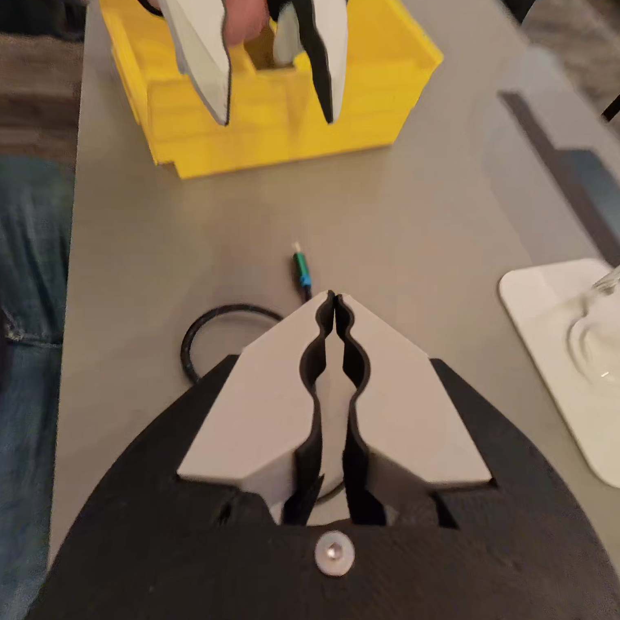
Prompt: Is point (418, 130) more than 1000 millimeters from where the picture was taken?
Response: No.

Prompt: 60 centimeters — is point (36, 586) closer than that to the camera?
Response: Yes.

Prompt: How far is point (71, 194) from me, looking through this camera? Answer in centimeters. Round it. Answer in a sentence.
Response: Relative to the camera, point (71, 194) sits at a depth of 36 centimeters.

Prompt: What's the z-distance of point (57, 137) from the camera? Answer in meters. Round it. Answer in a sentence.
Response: Along the camera's viewing axis, point (57, 137) is 1.28 meters out.

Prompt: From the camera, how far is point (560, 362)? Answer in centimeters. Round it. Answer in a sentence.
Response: Point (560, 362) appears at a camera distance of 31 centimeters.

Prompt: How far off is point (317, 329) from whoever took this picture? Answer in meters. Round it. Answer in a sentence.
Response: Looking through the camera, point (317, 329) is about 0.11 meters away.

